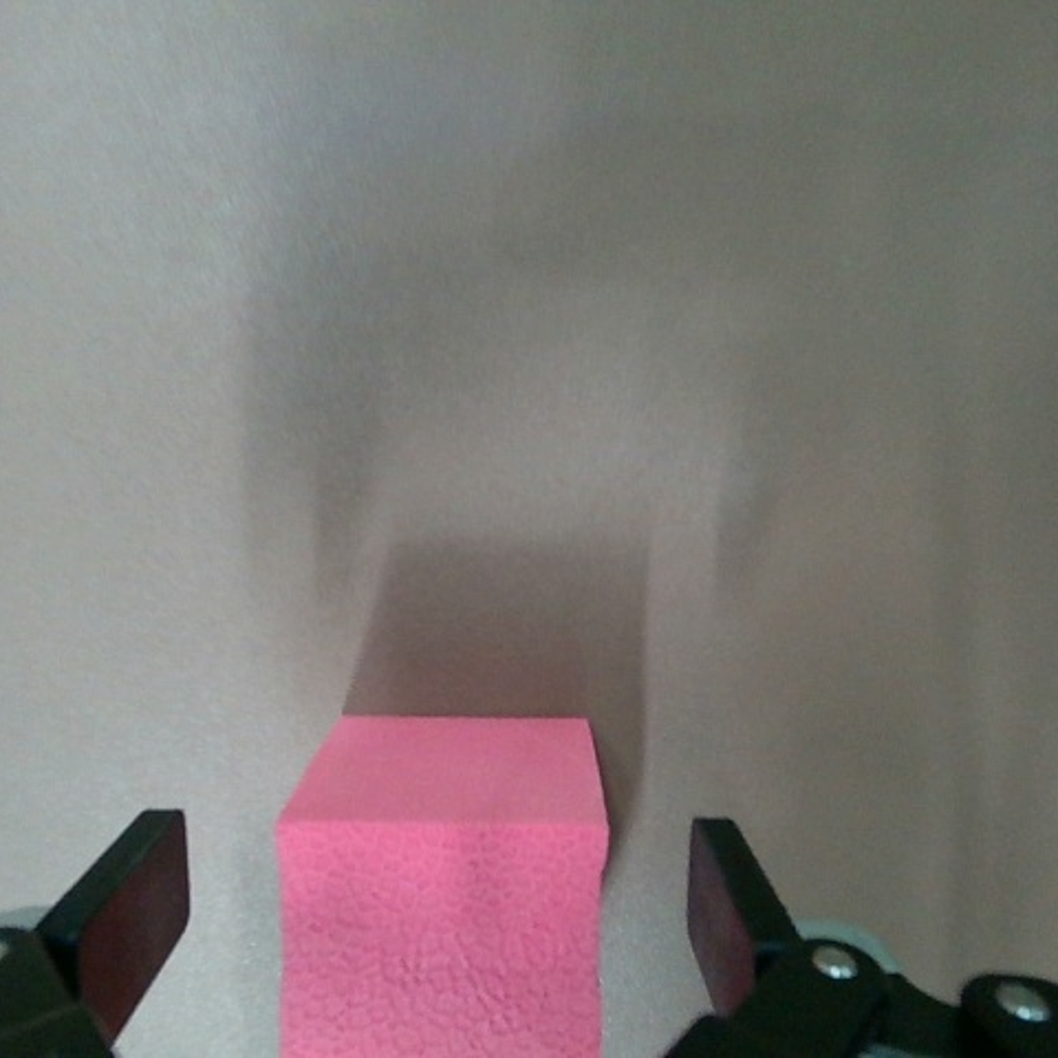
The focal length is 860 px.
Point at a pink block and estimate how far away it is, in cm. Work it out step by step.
Position in the image: (439, 838)
Opposite edges: (283, 887), (600, 887)
Size in the image = 600 − 283 = 317 px
Physical size ≈ 5.7 cm
Distance from the camera = focal length × physical size ÷ size in the image = 860 × 5.7 ÷ 317 = 15.5 cm
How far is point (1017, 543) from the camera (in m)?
0.21
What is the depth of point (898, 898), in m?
0.22
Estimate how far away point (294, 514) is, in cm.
19.8
